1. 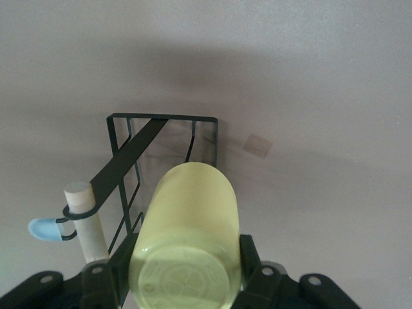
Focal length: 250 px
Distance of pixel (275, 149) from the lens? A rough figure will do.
30 cm.

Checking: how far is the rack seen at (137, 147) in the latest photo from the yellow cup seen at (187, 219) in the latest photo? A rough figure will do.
11 cm.

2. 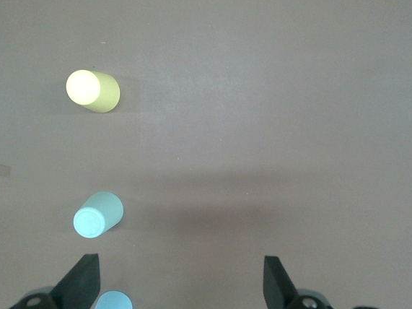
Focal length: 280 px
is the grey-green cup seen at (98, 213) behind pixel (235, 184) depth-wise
No.

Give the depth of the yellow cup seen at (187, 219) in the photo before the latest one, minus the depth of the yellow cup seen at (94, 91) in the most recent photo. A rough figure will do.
-33 cm.

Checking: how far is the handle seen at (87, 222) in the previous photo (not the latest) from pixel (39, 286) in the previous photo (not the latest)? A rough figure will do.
4 cm.

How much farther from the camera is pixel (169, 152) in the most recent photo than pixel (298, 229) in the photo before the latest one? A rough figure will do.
21 cm.

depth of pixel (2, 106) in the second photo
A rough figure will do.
54 cm.

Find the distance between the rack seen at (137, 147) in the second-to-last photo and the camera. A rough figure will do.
22 cm.

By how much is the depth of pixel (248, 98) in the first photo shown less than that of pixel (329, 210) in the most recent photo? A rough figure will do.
29 cm.

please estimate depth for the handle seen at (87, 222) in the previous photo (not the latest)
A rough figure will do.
14 cm.

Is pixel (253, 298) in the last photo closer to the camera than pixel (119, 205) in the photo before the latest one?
No.

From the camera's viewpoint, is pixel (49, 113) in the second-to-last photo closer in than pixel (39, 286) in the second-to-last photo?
No.

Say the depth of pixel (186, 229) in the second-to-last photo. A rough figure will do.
12 cm.

